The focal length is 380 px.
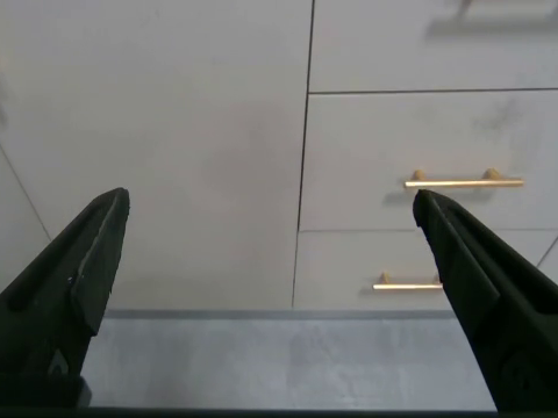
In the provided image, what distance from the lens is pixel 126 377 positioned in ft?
2.29

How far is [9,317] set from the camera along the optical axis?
0.244ft

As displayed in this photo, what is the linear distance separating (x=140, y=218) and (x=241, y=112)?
0.759 feet

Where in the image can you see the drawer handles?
(463, 181)

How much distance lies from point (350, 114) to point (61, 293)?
0.41m

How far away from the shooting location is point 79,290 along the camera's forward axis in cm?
8.8

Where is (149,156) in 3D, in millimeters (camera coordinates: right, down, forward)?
(-166, -67, 471)

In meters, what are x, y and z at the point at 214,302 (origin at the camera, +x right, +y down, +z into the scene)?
(-0.119, 0.172, 0.687)

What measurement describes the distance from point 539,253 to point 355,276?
28.8 cm

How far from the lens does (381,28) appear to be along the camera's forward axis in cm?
38.7

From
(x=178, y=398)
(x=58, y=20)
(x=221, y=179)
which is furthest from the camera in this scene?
(x=178, y=398)

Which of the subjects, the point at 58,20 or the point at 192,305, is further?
the point at 192,305

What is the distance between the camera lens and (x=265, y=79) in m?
0.41

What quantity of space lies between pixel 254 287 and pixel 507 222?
40.0 cm

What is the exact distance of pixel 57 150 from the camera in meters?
0.46

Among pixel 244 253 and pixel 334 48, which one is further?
pixel 244 253

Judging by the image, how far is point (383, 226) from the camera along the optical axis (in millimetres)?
569

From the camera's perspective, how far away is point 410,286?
2.112ft
